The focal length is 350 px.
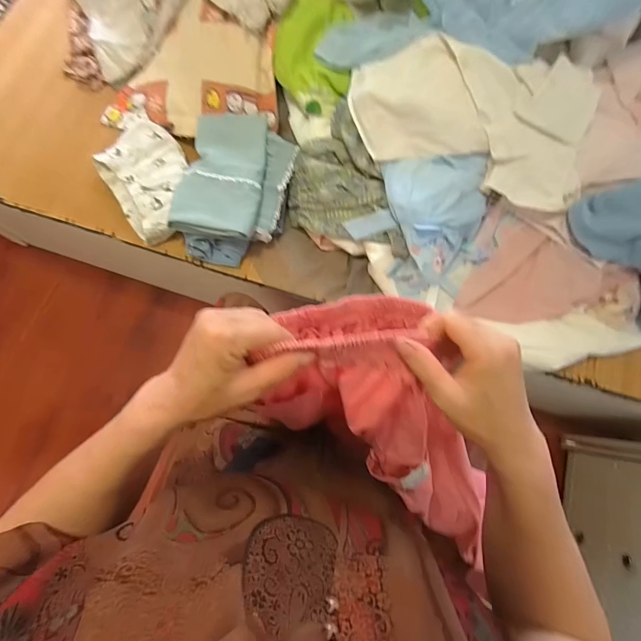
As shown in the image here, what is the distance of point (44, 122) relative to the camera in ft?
2.556

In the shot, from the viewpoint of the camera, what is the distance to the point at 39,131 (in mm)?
776

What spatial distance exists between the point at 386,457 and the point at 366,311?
0.181 m

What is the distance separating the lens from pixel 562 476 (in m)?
1.050

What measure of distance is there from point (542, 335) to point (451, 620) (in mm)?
558

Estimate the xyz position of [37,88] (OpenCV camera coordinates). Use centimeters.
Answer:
(-65.2, -53.7, 79.5)

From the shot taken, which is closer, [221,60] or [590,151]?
[590,151]

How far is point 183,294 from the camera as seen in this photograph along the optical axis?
1.112 meters

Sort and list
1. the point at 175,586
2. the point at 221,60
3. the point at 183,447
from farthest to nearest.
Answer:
the point at 221,60 > the point at 183,447 > the point at 175,586

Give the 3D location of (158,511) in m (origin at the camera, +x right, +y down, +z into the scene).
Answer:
(-0.116, 0.136, 0.256)

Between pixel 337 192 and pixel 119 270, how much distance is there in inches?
30.66

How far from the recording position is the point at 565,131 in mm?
579

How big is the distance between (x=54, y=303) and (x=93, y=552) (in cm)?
111.8

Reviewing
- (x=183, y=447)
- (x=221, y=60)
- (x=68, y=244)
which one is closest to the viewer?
(x=183, y=447)

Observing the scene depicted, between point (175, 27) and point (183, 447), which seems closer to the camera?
point (183, 447)

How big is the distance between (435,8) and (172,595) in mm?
813

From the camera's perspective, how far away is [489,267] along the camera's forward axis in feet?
2.248

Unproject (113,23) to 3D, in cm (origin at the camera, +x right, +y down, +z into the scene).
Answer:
(-48.0, -68.7, 79.4)

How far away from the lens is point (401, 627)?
237 millimetres

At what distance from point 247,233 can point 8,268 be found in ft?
3.015

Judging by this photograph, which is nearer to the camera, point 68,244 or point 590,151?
point 590,151

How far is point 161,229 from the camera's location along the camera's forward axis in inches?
27.24

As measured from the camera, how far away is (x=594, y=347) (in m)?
0.686
